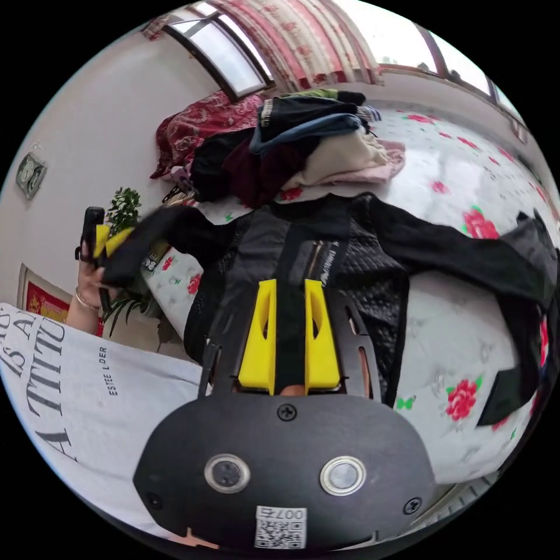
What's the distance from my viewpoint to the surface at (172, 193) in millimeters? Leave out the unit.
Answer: 1269
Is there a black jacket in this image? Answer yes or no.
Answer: yes
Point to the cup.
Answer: not visible
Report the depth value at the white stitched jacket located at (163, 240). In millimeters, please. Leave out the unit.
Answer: not visible
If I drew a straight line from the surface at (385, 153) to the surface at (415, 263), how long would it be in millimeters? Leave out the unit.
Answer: 517
